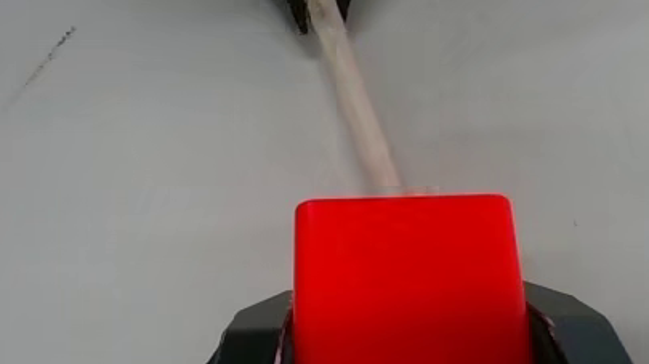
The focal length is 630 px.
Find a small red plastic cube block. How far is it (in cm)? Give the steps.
Position in the image: (412, 351)
Edge pixels: (294, 324), (526, 316)
Apparent span = sqrt((526 - 294)^2 + (324 - 316)^2) = 232 px
Physical span: about 2.8 cm
Depth = focal length * physical span / apparent span = 630 * 2.8 / 232 = 7.6 cm
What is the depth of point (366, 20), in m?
0.126
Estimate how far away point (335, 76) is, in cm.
11.8
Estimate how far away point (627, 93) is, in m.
0.120
